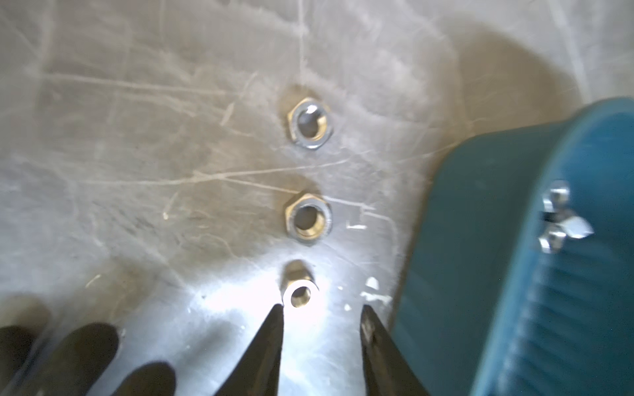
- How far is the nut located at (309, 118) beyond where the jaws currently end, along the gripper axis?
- About 5.8 centimeters.
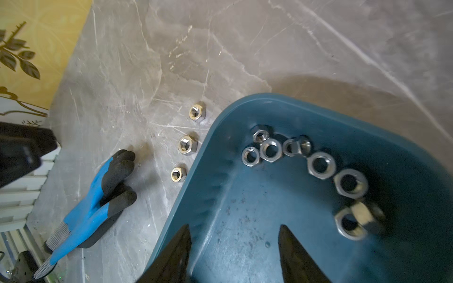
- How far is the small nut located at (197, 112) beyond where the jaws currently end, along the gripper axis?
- About 16.9 centimeters.
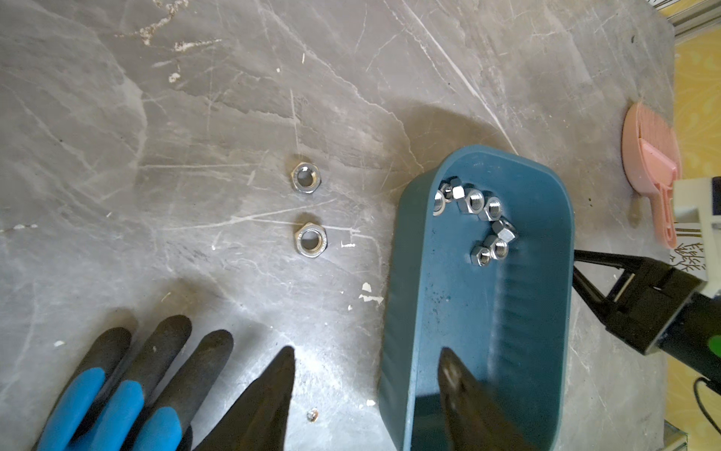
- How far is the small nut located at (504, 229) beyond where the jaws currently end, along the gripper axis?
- About 16.3 centimeters.
